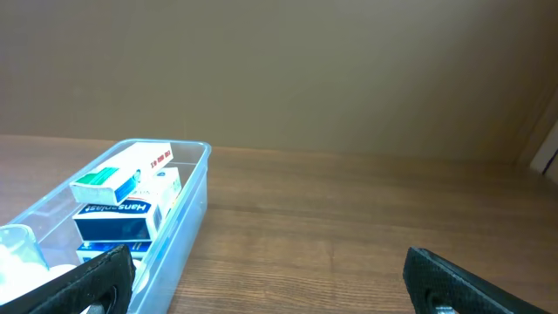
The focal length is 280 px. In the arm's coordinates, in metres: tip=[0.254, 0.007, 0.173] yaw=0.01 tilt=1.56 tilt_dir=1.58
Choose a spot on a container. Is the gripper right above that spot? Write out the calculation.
Container: at (47, 216)
Where the gripper would land: below the image
Offset right in the image ≈ -0.219 m
Offset up in the image ≈ 0.147 m
Image right, in the arm's axes = (cos(yaw), sin(yaw)) = (cos(0.01), sin(0.01)) = (1.000, 0.010)
Image up, in the arm's axes = (-sin(yaw), cos(yaw)) = (-0.010, 1.000)
Move = offset right × image right + offset up × image up = -0.219 × (1.000, 0.010) + 0.147 × (-0.010, 1.000) = (-0.220, 0.145) m
New position = tip + move = (0.254, 0.007) + (-0.220, 0.145) = (0.034, 0.152) m
Distance to move = √((-0.220)² + 0.145²) = 0.263 m
Lined up (within 0.02 m)? 0.263 ≥ 0.02, so no
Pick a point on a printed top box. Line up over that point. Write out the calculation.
Printed top box: at (103, 187)
Where the gripper would land: below the image
Offset right in the image ≈ -0.171 m
Offset up in the image ≈ 0.169 m
Image right, in the arm's axes = (cos(yaw), sin(yaw)) = (cos(0.01), sin(0.01)) = (1.000, 0.010)
Image up, in the arm's axes = (-sin(yaw), cos(yaw)) = (-0.010, 1.000)
Move = offset right × image right + offset up × image up = -0.171 × (1.000, 0.010) + 0.169 × (-0.010, 1.000) = (-0.173, 0.167) m
New position = tip + move = (0.254, 0.007) + (-0.173, 0.167) = (0.081, 0.174) m
Distance to move = √((-0.173)² + 0.167²) = 0.240 m
Already lined up (within 0.02 m)? 0.240 ≥ 0.02, so no
